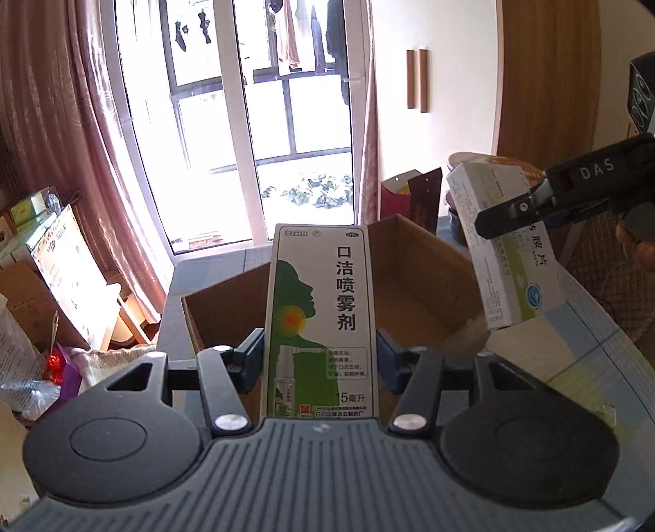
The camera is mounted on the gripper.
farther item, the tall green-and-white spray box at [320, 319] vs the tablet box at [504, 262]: The tablet box
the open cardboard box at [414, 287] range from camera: 19 in
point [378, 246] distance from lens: 19 in
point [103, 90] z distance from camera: 37 in
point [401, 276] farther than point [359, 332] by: 14 in
